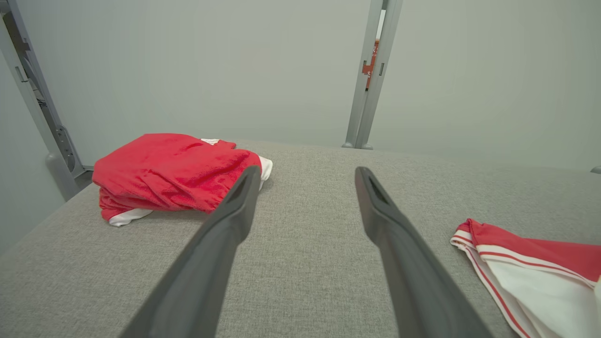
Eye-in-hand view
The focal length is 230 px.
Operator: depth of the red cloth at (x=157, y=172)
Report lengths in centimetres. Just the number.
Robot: 25.5
